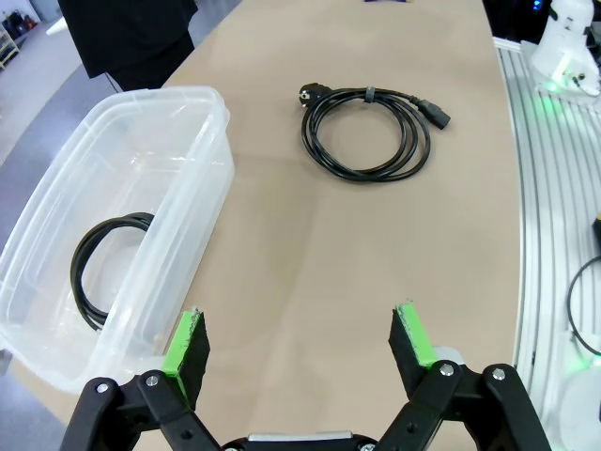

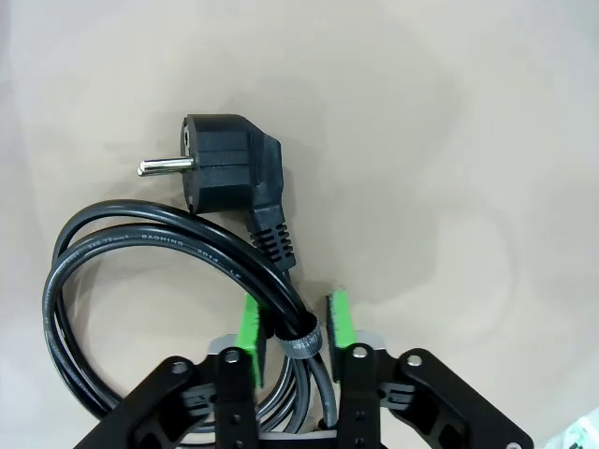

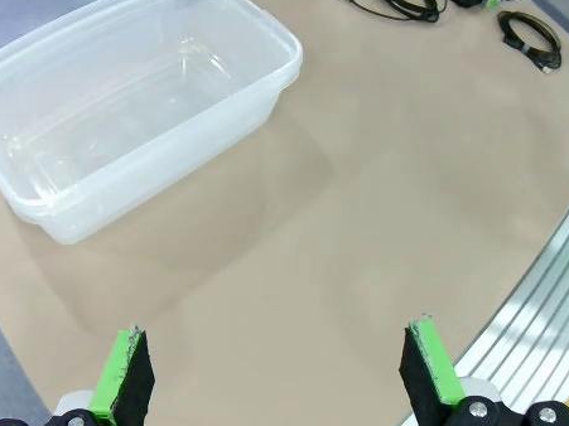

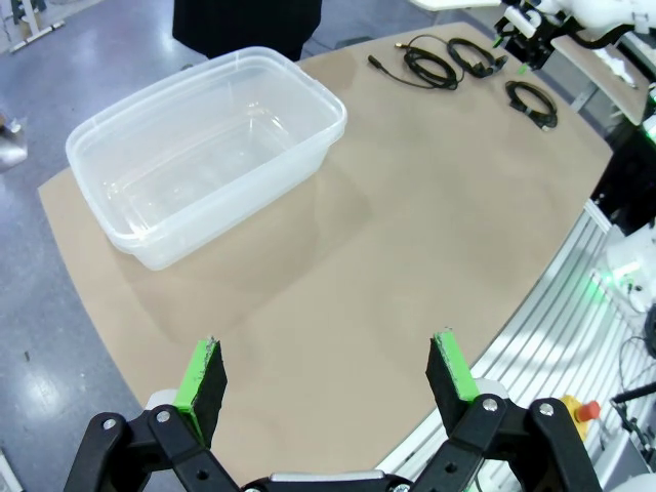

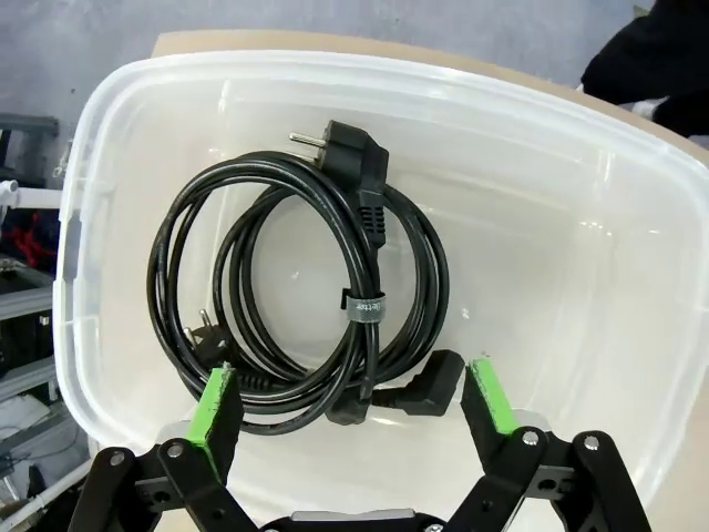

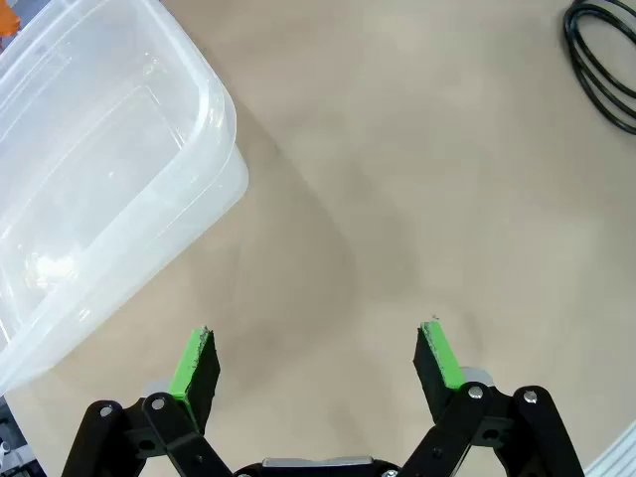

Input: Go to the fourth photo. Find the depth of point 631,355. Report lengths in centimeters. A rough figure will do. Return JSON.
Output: {"estimate_cm": 69}
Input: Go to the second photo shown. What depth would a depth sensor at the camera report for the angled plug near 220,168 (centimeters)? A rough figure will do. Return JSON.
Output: {"estimate_cm": 11}
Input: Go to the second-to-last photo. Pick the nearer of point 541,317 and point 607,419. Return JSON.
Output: {"estimate": "point 607,419"}
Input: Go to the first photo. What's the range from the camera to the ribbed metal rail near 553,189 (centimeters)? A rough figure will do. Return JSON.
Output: {"estimate_cm": 51}
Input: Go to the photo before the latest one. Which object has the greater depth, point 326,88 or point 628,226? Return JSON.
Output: {"estimate": "point 628,226"}
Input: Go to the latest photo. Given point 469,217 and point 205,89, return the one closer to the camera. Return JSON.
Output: {"estimate": "point 205,89"}
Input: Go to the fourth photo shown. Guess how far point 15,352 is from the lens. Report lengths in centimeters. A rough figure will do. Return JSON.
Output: {"estimate_cm": 107}
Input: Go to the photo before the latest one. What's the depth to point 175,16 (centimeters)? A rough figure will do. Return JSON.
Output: {"estimate_cm": 124}
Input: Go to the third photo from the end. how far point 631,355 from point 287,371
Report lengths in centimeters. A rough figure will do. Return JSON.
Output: {"estimate_cm": 87}
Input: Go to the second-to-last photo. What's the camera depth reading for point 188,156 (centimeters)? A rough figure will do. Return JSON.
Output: {"estimate_cm": 25}
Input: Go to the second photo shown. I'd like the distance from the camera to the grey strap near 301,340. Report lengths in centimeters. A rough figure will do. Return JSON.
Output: {"estimate_cm": 13}
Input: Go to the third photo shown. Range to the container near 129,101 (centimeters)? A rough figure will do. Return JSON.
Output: {"estimate_cm": 52}
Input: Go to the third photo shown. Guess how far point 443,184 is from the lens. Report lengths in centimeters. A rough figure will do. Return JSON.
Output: {"estimate_cm": 57}
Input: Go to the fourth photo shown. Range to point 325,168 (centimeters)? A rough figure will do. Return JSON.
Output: {"estimate_cm": 56}
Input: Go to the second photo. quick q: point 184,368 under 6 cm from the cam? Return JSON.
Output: {"estimate": false}
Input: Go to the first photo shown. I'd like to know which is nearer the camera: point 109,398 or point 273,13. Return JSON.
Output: {"estimate": "point 109,398"}
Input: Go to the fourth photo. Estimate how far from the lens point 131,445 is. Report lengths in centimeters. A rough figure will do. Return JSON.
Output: {"estimate_cm": 8}
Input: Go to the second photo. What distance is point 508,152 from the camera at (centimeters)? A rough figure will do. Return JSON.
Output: {"estimate_cm": 15}
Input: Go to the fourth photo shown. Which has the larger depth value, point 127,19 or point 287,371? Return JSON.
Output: {"estimate": "point 127,19"}
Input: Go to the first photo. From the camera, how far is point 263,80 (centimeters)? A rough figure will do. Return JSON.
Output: {"estimate_cm": 52}
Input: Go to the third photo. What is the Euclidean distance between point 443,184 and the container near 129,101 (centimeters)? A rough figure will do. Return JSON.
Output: {"estimate_cm": 41}
